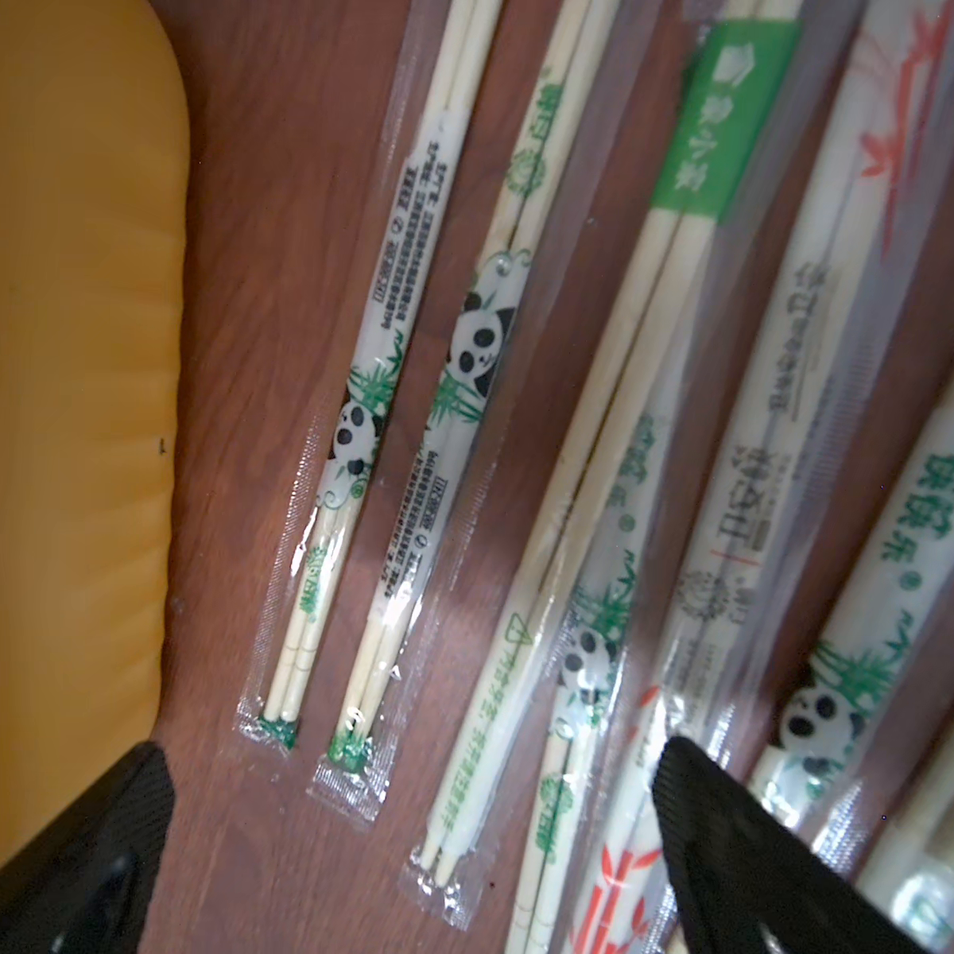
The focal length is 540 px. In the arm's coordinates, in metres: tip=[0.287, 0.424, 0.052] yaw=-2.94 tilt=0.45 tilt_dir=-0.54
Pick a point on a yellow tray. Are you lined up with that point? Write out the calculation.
Yellow tray: pixel (4, 147)
Spot straight below the gripper: (475, 673)
Gap right in the image ≈ -0.068 m
Gap up in the image ≈ 0.100 m
Image right, in the arm's axes = (cos(yaw), sin(yaw)) = (cos(-2.94), sin(-2.94)) = (-0.980, -0.200)
Image up, in the arm's axes = (-sin(yaw), cos(yaw)) = (0.200, -0.980)
Move = gap right × image right + gap up × image up = -0.068 × (-0.980, -0.200) + 0.100 × (0.200, -0.980) = (0.087, -0.084) m
New position = tip + move = (0.287, 0.424) + (0.087, -0.084) = (0.374, 0.340) m
Distance to move = √(0.087² + (-0.084)²) = 0.121 m
Lined up (within 0.02 m)? 0.121 ≥ 0.02, so no
